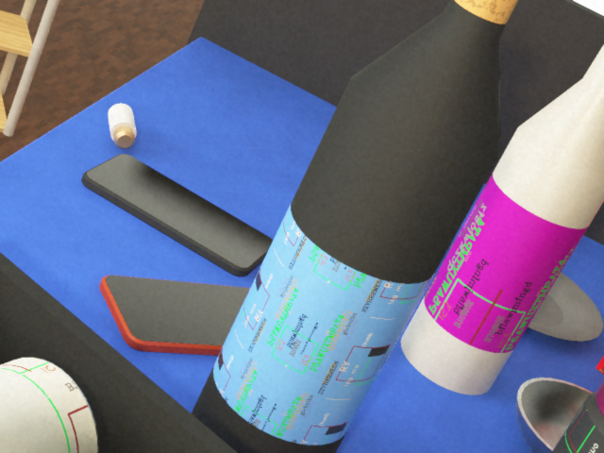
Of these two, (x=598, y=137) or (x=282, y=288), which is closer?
(x=282, y=288)

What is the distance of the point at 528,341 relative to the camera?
39.90 inches

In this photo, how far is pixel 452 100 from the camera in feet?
1.994

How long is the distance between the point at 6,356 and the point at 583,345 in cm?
55.7

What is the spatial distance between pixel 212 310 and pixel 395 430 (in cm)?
14.7

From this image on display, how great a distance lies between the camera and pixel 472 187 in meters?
0.631

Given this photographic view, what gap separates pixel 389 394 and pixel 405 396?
13mm

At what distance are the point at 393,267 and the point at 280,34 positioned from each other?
26.97 inches

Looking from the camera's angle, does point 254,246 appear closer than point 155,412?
No

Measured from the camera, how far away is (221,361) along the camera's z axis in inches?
27.84

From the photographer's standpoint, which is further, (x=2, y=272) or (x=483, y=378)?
(x=483, y=378)

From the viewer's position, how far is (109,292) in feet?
2.636

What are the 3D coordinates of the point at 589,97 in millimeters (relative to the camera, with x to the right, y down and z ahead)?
(190, -85, 814)

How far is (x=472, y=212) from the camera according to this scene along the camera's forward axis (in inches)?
34.37

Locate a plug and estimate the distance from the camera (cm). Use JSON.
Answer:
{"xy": [122, 125], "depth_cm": 99.9}

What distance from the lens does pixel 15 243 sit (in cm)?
82.2

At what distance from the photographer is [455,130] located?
60.9 cm

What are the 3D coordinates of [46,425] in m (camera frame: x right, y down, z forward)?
(-0.118, 0.092, 0.568)
